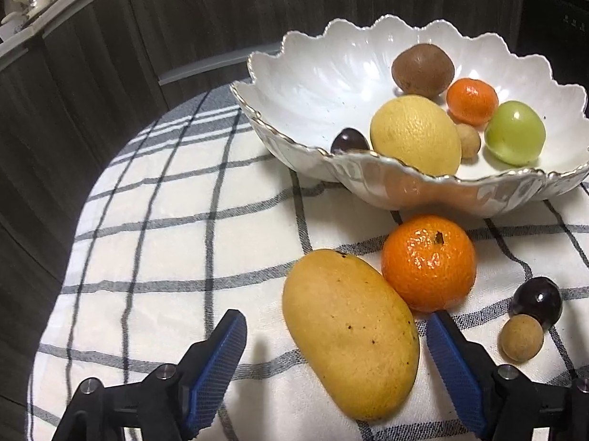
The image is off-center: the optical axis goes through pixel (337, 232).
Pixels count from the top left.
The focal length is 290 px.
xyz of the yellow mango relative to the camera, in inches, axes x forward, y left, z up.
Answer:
(4.2, -0.2, -1.4)
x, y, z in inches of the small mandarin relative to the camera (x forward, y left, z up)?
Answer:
(8.0, -4.4, 4.4)
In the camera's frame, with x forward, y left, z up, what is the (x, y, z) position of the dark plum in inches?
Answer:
(7.2, -0.3, 2.4)
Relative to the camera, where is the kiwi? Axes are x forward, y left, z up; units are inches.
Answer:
(8.7, -3.0, 5.8)
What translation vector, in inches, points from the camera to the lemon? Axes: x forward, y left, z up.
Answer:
(5.9, -1.7, 2.2)
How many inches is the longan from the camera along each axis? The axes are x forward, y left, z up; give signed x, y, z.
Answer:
(4.3, -3.4, -1.8)
